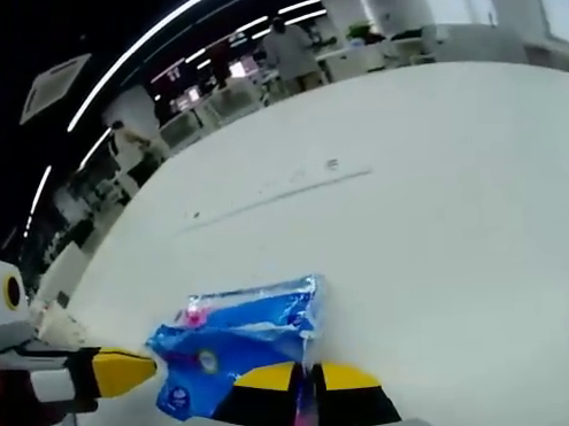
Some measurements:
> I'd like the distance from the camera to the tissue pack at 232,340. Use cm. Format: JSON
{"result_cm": 12.0}
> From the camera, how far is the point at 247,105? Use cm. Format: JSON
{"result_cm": 228.1}
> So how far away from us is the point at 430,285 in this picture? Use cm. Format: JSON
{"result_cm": 12.6}
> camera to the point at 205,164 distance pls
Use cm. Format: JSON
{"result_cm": 55.7}
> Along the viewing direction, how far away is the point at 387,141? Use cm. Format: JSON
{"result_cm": 27.9}
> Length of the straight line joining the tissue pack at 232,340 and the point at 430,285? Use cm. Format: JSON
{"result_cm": 12.3}
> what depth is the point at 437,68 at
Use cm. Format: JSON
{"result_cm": 52.5}
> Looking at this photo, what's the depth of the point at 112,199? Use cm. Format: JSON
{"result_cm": 360.8}
